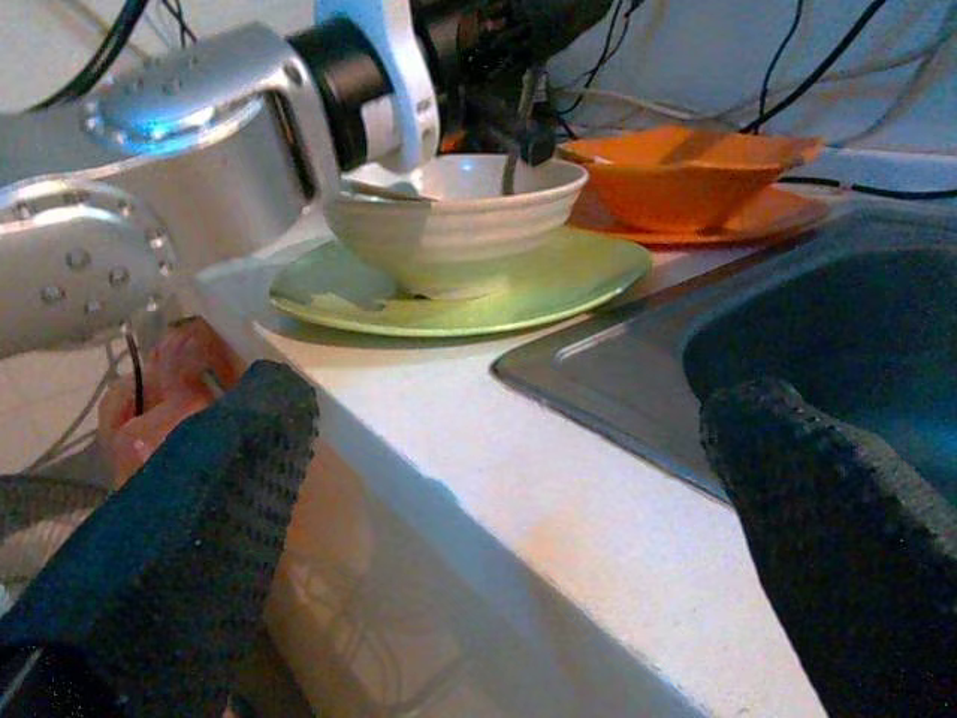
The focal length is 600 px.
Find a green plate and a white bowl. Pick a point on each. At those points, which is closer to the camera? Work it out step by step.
Green plate: pixel (579, 268), depth ~ 35.1 cm
White bowl: pixel (453, 247), depth ~ 29.1 cm
Depths: 29.1 < 35.1
Answer: white bowl
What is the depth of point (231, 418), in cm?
7.7
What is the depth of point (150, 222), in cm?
16.8
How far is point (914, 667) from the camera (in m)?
0.059
